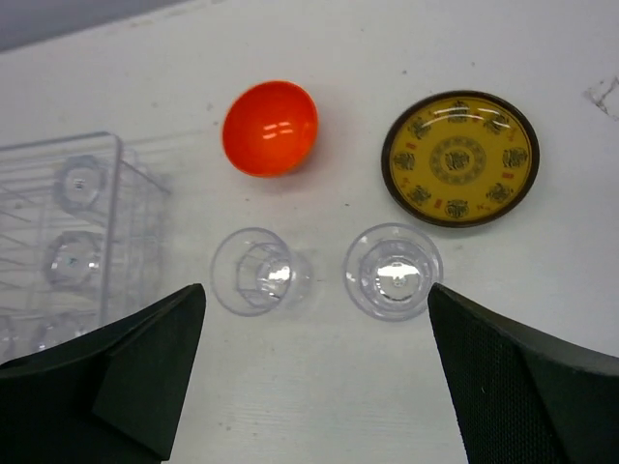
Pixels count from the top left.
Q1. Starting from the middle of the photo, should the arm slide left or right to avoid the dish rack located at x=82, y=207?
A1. right

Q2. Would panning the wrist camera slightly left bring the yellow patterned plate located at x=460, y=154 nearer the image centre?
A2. no

